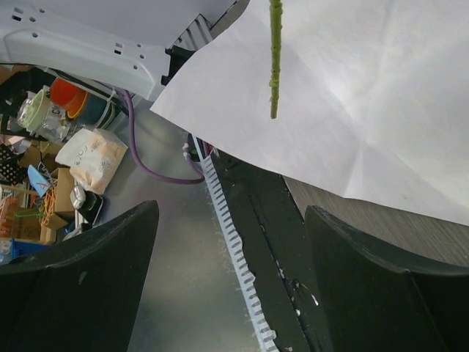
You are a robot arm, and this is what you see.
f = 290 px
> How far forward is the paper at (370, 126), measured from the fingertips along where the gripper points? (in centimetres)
Around 19.1 centimetres
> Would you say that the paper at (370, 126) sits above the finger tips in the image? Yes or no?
Yes
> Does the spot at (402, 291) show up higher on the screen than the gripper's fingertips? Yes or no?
No
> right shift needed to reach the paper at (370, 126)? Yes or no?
Yes
